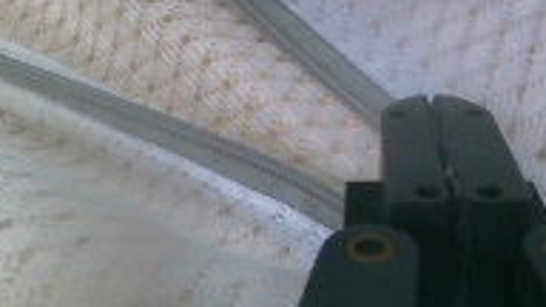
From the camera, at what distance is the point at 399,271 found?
0.067m

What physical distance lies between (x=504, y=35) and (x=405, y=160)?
4.8 centimetres

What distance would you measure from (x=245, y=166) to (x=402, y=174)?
0.043 m

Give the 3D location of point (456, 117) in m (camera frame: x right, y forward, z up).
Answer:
(0.030, 0.097, 0.006)

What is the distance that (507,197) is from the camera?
7.5 centimetres

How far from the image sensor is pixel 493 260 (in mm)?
76

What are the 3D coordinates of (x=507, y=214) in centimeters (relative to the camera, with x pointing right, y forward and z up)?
(2.9, 7.5, -0.8)

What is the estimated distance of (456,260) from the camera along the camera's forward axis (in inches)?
3.09

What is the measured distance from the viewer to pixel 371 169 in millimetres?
114

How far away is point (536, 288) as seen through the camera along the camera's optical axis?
0.065 meters

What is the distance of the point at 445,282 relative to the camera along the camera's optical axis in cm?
7.9

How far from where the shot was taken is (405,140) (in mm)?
91

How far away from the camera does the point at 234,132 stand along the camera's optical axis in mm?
127

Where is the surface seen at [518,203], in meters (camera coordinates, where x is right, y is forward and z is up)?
(0.031, 0.074, -0.006)
